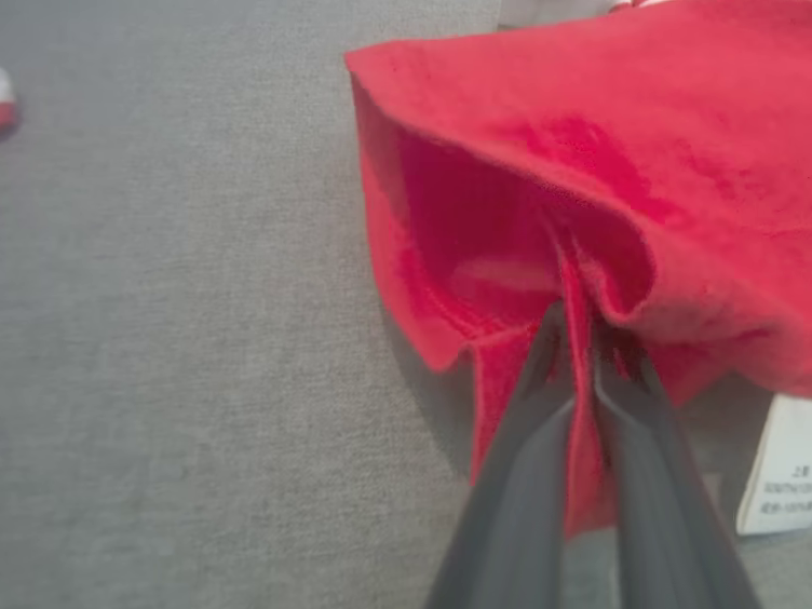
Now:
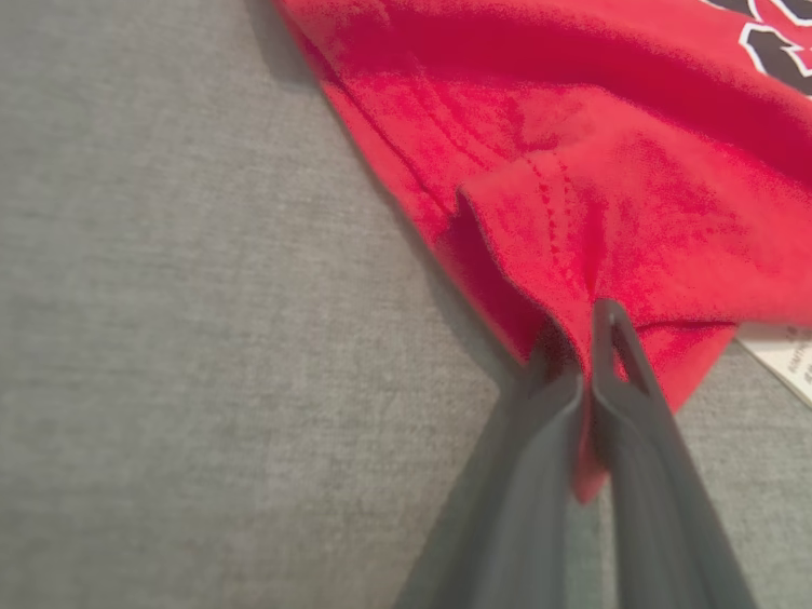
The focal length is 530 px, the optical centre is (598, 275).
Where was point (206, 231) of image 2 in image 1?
[200, 244]
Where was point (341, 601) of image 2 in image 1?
[291, 422]
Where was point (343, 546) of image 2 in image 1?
[291, 394]
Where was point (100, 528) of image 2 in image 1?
[156, 400]
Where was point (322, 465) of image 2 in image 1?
[276, 354]
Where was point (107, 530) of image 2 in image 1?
[159, 400]
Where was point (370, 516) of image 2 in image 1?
[307, 377]
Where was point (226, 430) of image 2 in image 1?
[219, 344]
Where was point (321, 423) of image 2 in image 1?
[274, 333]
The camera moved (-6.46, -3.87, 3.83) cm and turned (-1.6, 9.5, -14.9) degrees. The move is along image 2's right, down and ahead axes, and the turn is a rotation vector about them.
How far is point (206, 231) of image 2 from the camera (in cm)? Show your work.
Same point in image 1: (200, 244)
Lens distortion: too large to triangulate
Estimated depth ≈ 9.4 cm
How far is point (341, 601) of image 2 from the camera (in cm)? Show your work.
Same point in image 1: (291, 422)
Lens distortion: too large to triangulate
Estimated depth ≈ 7.6 cm
